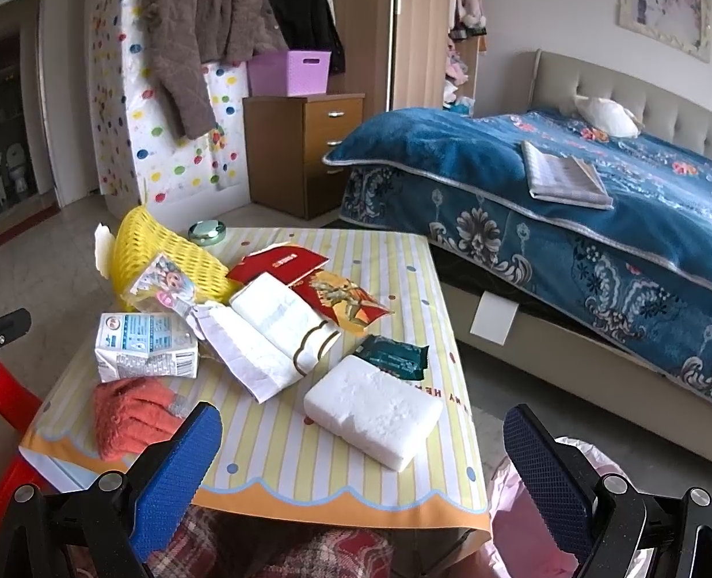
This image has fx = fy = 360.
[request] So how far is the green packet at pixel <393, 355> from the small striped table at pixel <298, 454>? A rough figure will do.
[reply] approximately 14 centimeters
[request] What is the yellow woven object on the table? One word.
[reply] Basket
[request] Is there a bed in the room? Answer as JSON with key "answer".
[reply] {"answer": "yes"}
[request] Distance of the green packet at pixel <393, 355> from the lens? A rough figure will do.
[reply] approximately 35 centimeters
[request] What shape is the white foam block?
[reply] A rectangular block
